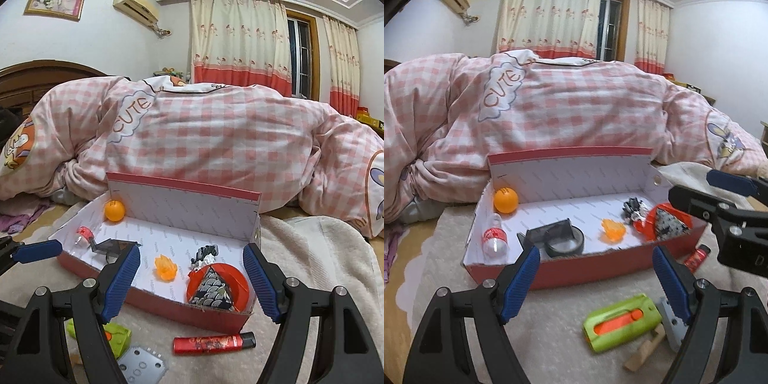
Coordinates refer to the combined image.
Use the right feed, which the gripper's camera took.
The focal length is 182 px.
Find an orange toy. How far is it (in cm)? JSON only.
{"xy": [614, 230], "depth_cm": 22.9}
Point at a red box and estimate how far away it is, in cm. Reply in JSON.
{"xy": [568, 153], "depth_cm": 26.7}
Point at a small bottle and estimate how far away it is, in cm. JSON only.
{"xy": [494, 238], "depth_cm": 17.9}
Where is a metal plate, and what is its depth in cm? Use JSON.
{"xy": [668, 321], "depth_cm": 12.9}
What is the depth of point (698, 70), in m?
1.67
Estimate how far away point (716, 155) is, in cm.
44.0
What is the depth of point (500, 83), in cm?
23.0
